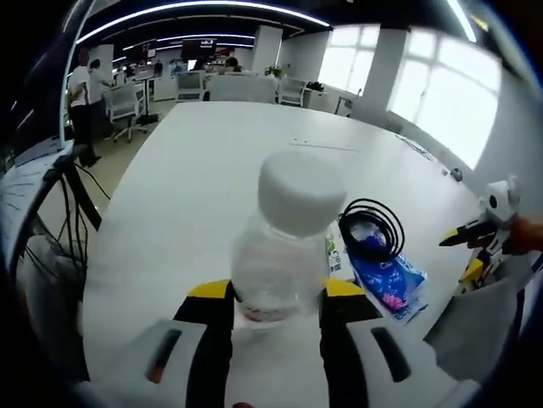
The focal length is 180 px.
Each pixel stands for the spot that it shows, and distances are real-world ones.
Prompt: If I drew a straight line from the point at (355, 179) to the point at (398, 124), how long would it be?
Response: About 2.597 m

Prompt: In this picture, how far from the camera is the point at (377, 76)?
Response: About 2.142 m

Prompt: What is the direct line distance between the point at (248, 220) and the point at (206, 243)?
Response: About 0.073 m

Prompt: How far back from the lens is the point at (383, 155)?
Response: About 0.677 m

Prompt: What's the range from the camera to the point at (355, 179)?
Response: About 0.435 m

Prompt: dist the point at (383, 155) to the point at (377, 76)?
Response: About 2.772 m

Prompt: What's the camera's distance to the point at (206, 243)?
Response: About 0.223 m

